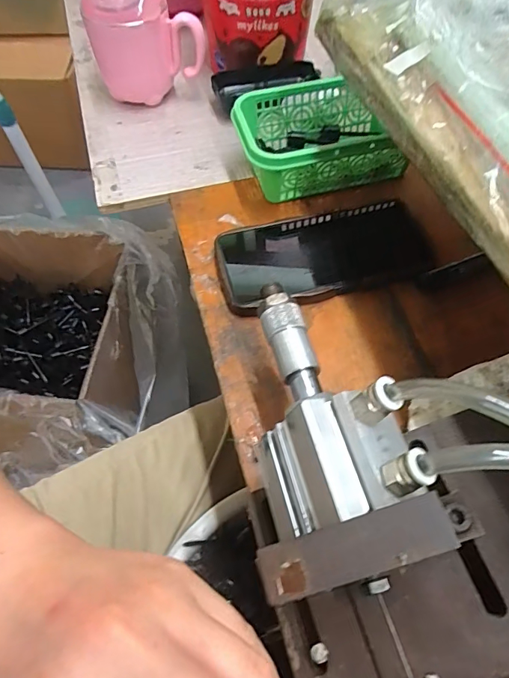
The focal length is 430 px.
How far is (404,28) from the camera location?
25.1 cm

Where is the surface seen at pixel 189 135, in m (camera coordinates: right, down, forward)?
(-0.065, -0.204, 0.437)

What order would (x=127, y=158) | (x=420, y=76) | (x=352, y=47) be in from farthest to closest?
(x=127, y=158) → (x=352, y=47) → (x=420, y=76)

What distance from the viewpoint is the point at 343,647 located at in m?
0.200

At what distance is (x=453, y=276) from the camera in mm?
330

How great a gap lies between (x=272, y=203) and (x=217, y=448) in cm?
24.8

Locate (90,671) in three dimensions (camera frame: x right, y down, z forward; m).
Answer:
(-0.046, 0.094, 0.121)

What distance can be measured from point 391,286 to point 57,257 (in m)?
0.644

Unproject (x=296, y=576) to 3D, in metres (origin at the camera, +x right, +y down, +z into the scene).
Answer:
(0.016, 0.086, 0.155)

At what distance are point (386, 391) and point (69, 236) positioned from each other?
68.4 centimetres

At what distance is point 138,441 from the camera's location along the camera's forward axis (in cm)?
45.1

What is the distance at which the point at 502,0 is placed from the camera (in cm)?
24.8

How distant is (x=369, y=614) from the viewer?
0.201m

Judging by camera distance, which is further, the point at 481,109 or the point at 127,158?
the point at 127,158

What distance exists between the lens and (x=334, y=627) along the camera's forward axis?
0.670 ft

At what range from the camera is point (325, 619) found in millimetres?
206

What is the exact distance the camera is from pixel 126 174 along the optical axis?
411mm

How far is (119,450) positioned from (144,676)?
34.2 cm

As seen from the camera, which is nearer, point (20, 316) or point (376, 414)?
point (376, 414)

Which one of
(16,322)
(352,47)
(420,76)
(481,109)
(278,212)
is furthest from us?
(16,322)

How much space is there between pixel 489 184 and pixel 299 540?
0.564 feet

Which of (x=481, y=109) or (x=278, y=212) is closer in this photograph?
(x=481, y=109)

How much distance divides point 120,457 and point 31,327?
0.463 meters
